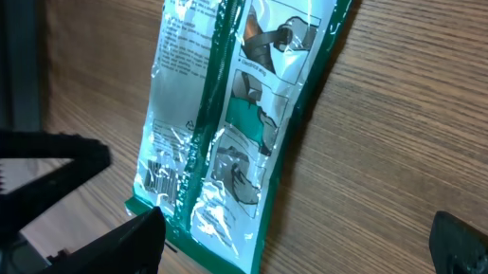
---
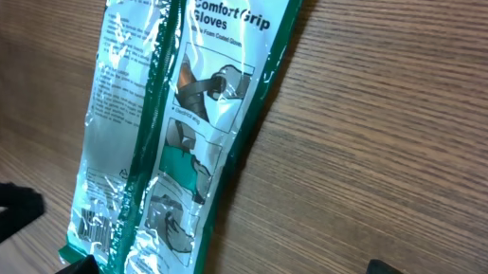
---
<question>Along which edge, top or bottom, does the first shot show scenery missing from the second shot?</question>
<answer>bottom</answer>
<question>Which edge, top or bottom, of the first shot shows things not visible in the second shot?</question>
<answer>bottom</answer>
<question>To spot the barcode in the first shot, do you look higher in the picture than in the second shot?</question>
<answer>yes</answer>
